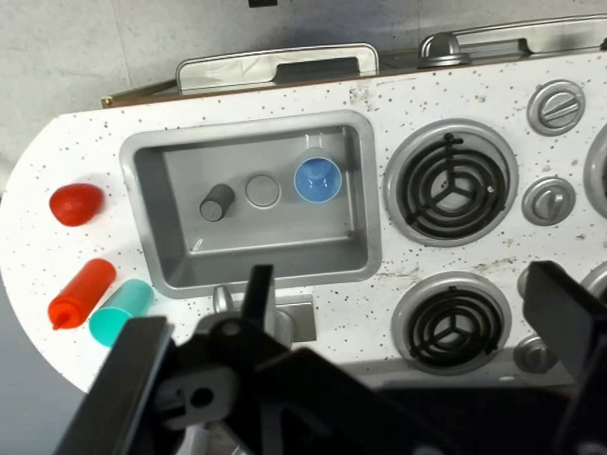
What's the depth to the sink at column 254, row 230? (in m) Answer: about 0.556 m
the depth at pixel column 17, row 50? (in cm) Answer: about 95.5 cm
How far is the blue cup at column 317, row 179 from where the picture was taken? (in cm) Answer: about 46.7 cm
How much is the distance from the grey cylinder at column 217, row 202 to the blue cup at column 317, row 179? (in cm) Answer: about 10.7 cm
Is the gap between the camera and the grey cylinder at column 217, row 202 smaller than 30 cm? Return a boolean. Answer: false
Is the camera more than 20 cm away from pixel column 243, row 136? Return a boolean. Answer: true
